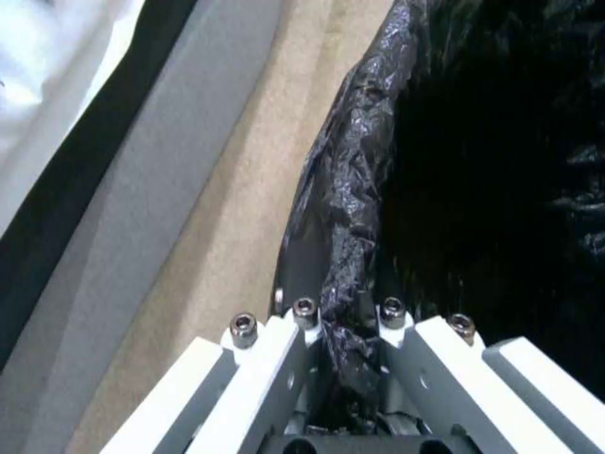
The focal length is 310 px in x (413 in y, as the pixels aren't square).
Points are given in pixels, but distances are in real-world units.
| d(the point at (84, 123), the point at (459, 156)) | 0.36 m. |
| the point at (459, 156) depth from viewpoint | 0.19 m. |
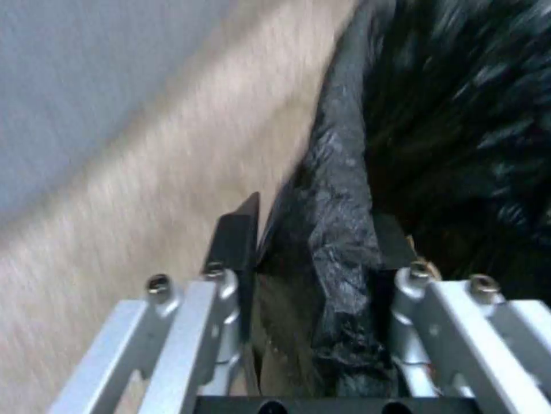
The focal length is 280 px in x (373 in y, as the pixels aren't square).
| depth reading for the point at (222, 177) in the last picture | 0.39 m. |
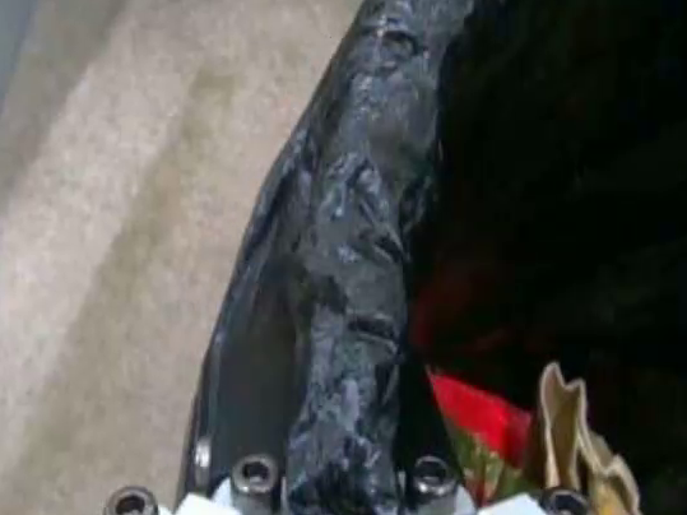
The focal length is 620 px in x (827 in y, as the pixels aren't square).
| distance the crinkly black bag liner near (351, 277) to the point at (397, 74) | 0.04 m. |
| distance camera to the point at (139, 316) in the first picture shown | 0.51 m. |
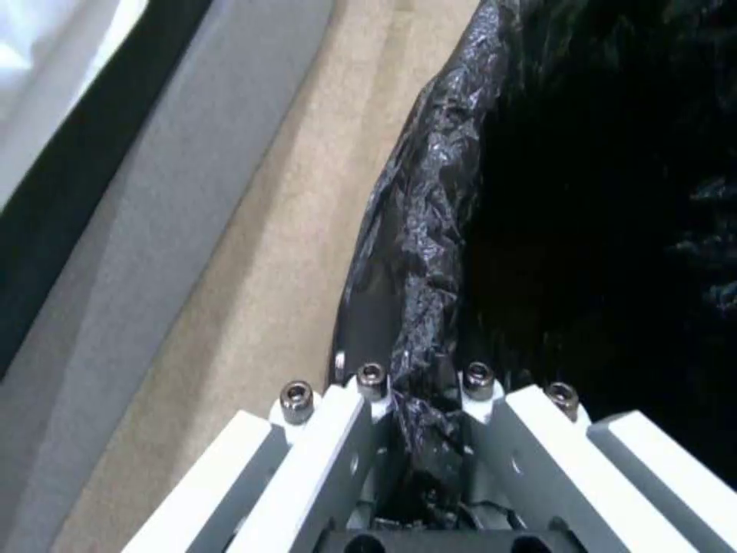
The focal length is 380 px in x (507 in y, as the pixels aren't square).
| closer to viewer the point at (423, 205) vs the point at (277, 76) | The point at (423, 205). |
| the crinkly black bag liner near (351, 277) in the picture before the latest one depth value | 0.11 m. |
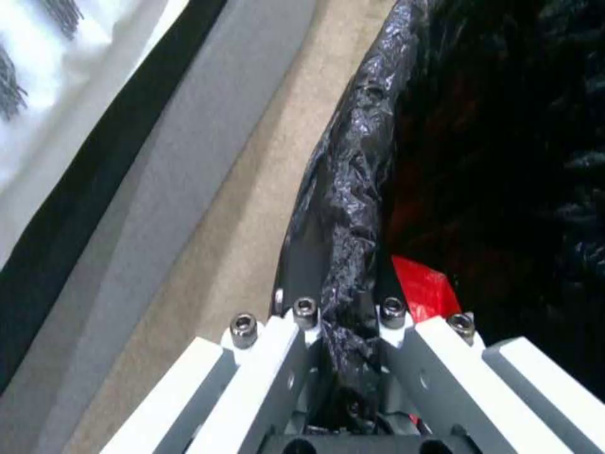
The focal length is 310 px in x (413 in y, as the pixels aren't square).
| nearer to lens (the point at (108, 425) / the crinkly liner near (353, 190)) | The crinkly liner near (353, 190). |
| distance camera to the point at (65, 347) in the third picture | 0.48 m. |
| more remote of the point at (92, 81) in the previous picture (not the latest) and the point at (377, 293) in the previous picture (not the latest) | The point at (92, 81) in the previous picture (not the latest). |
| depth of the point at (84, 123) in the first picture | 0.33 m. |
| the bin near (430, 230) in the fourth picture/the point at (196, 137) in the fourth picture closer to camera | The bin near (430, 230) in the fourth picture. |
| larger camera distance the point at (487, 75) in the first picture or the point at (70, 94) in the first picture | The point at (70, 94) in the first picture. |
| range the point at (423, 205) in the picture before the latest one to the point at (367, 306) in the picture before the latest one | 0.03 m. |
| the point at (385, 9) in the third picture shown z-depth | 0.13 m. |
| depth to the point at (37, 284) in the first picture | 0.32 m. |
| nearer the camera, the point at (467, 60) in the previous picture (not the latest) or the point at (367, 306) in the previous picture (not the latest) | The point at (367, 306) in the previous picture (not the latest). |
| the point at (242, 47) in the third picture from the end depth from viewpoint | 0.67 m. |
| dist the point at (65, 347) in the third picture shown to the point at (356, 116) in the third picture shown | 0.44 m. |
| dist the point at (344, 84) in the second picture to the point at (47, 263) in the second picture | 0.34 m. |
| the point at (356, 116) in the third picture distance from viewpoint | 0.12 m. |
